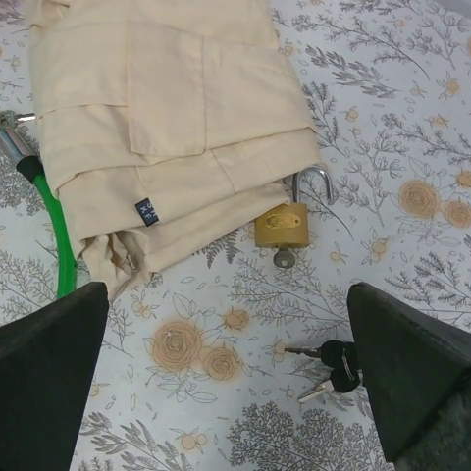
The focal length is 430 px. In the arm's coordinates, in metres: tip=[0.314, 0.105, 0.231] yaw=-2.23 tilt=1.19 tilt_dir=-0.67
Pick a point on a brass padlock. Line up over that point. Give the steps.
Brass padlock: pixel (283, 224)
Going straight down, the gripper lands at: (225, 342)
Offset right in the picture ≈ 0.052 m
Offset up in the picture ≈ 0.101 m
Picture right, in the arm's axes = (cos(yaw), sin(yaw)) = (cos(-2.23), sin(-2.23)) = (-0.612, -0.790)
Picture up, in the arm's axes = (-sin(yaw), cos(yaw)) = (0.790, -0.612)
Move = offset right * picture right + offset up * picture up = 0.052 * (-0.612, -0.790) + 0.101 * (0.790, -0.612) = (0.048, -0.103) m
Target = tip + move = (0.314, 0.105) + (0.048, -0.103) = (0.362, 0.002) m
Distance to move = sqrt(0.048^2 + (-0.103)^2) = 0.114 m
Lined up before the move (within 0.02 m)? 0.114 >= 0.02, so no
